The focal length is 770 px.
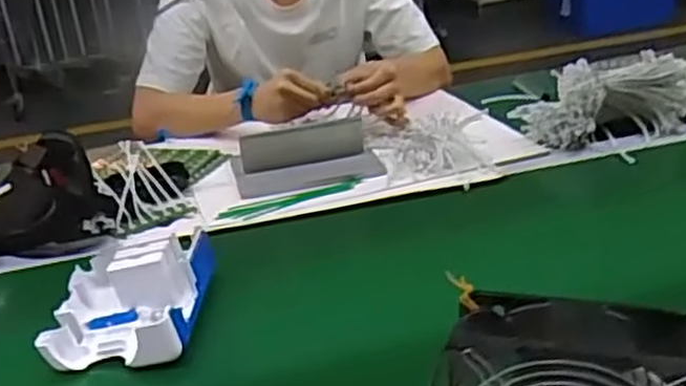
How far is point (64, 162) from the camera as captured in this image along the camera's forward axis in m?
0.94

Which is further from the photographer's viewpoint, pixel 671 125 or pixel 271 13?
pixel 271 13

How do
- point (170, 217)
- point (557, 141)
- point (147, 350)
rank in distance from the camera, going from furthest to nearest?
1. point (557, 141)
2. point (170, 217)
3. point (147, 350)

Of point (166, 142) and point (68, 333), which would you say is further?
point (166, 142)

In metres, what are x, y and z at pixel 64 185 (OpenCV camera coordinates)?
(-0.341, -0.010, 0.926)

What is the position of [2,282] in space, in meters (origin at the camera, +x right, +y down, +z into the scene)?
(-0.422, 0.111, 0.926)

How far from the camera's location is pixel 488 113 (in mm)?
1171

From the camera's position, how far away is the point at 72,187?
3.050 feet

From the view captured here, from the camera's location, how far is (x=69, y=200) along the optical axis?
36.02 inches

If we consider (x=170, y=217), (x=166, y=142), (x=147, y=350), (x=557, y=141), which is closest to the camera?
(x=147, y=350)

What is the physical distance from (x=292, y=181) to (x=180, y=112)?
0.953ft

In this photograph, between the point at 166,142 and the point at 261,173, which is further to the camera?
the point at 166,142

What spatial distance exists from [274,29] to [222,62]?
104mm

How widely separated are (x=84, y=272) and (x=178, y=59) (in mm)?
543

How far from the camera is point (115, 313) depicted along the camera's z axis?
75.6cm

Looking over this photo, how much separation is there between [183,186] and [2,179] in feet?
0.85

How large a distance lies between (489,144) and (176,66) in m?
0.52

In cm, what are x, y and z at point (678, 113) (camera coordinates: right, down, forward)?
(44.3, -10.4, 105.4)

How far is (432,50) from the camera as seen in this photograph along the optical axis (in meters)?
1.33

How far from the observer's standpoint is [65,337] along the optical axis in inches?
27.40

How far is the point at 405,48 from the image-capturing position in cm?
136.2

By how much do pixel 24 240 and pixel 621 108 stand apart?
78.8cm

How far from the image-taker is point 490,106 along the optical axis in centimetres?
118.3
